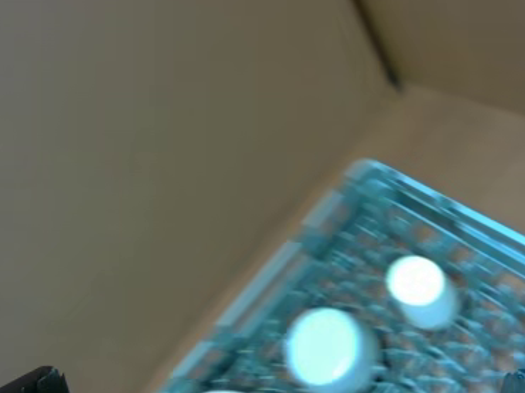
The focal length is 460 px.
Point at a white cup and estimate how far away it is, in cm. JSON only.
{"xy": [420, 287], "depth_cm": 52.1}
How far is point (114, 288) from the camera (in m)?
0.70
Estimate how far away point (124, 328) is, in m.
0.74
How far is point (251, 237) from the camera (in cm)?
81.6
